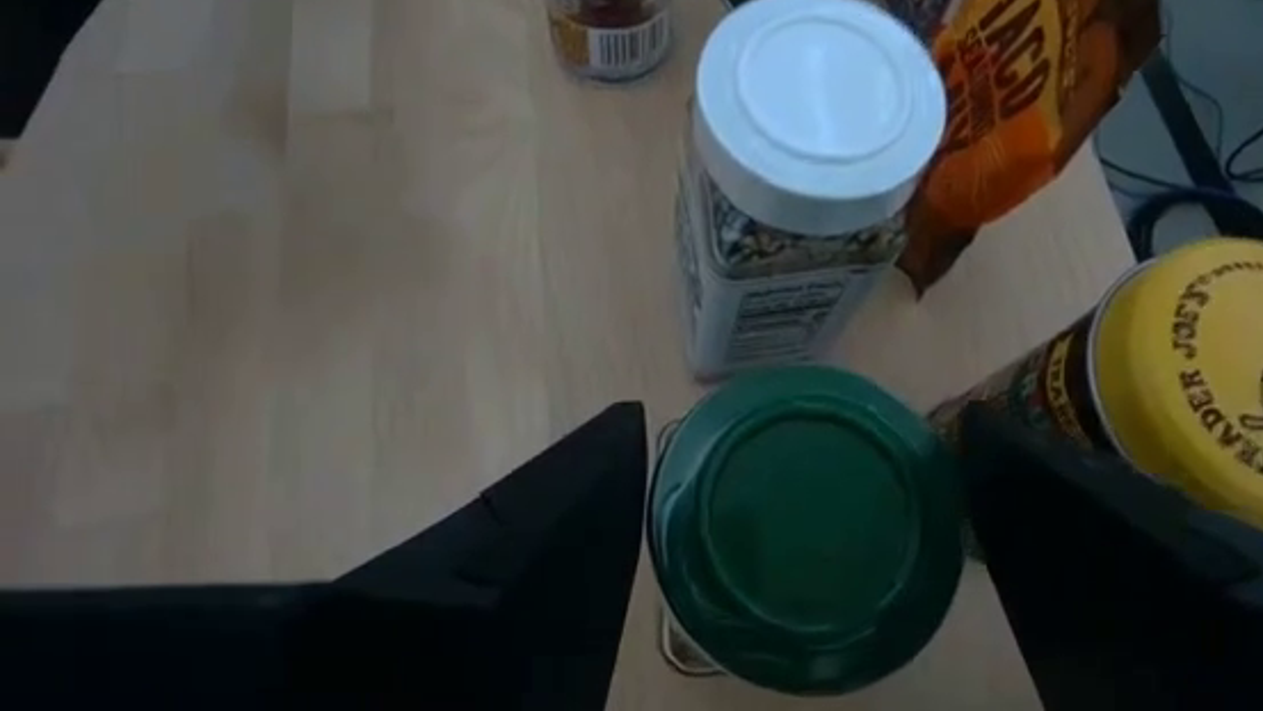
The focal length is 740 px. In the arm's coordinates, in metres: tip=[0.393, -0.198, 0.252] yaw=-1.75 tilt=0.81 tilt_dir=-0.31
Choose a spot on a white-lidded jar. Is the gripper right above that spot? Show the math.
White-lidded jar: pixel (816, 117)
Where the gripper would land: (810, 427)
Gap right in the picture: about 0.002 m
Gap up in the picture: about 0.054 m
Picture right, in the arm's axes = (cos(yaw), sin(yaw)) = (cos(-1.75), sin(-1.75)) = (-0.178, -0.984)
Picture up, in the arm's axes = (-sin(yaw), cos(yaw)) = (0.984, -0.178)
Move = gap right * picture right + gap up * picture up = 0.002 * (-0.178, -0.984) + 0.054 * (0.984, -0.178) = (0.053, -0.012) m
New position = tip + move = (0.393, -0.198) + (0.053, -0.012) = (0.446, -0.210) m
Length of the move = sqrt(0.053^2 + (-0.012)^2) = 0.054 m
Lined up (within 0.02 m)? 0.054 >= 0.02, so no
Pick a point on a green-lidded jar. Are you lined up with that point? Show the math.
Green-lidded jar: pixel (805, 529)
Where the gripper would land: (810, 427)
Gap right in the picture: about -0.006 m
Gap up in the picture: about -0.017 m
Picture right, in the arm's axes = (cos(yaw), sin(yaw)) = (cos(-1.75), sin(-1.75)) = (-0.178, -0.984)
Picture up, in the arm's axes = (-sin(yaw), cos(yaw)) = (0.984, -0.178)
Move = gap right * picture right + gap up * picture up = -0.006 * (-0.178, -0.984) + (-0.017) * (0.984, -0.178) = (-0.016, 0.009) m
New position = tip + move = (0.393, -0.198) + (-0.016, 0.009) = (0.377, -0.189) m
Length of the move = sqrt((-0.016)^2 + 0.009^2) = 0.018 m
Lined up (within 0.02 m)? 0.018 < 0.02, so yes
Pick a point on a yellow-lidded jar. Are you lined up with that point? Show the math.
Yellow-lidded jar: pixel (1245, 382)
Where the gripper would land: (810, 427)
Gap right in the picture: about 0.070 m
Gap up in the picture: about 0.009 m
Picture right, in the arm's axes = (cos(yaw), sin(yaw)) = (cos(-1.75), sin(-1.75)) = (-0.178, -0.984)
Picture up, in the arm's axes = (-sin(yaw), cos(yaw)) = (0.984, -0.178)
Move = gap right * picture right + gap up * picture up = 0.070 * (-0.178, -0.984) + 0.009 * (0.984, -0.178) = (-0.004, -0.070) m
New position = tip + move = (0.393, -0.198) + (-0.004, -0.070) = (0.389, -0.268) m
Length of the move = sqrt((-0.004)^2 + (-0.070)^2) = 0.070 m
Lined up (within 0.02 m)? 0.070 >= 0.02, so no
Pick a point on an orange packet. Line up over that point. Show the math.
Orange packet: pixel (1031, 46)
Where the gripper would land: (810, 427)
Gap right in the picture: about 0.060 m
Gap up in the picture: about 0.097 m
Picture right, in the arm's axes = (cos(yaw), sin(yaw)) = (cos(-1.75), sin(-1.75)) = (-0.178, -0.984)
Picture up, in the arm's axes = (-sin(yaw), cos(yaw)) = (0.984, -0.178)
Move = gap right * picture right + gap up * picture up = 0.060 * (-0.178, -0.984) + 0.097 * (0.984, -0.178) = (0.085, -0.076) m
New position = tip + move = (0.393, -0.198) + (0.085, -0.076) = (0.478, -0.274) m
Length of the move = sqrt(0.085^2 + (-0.076)^2) = 0.114 m
Lined up already (within 0.02 m)? 0.114 >= 0.02, so no
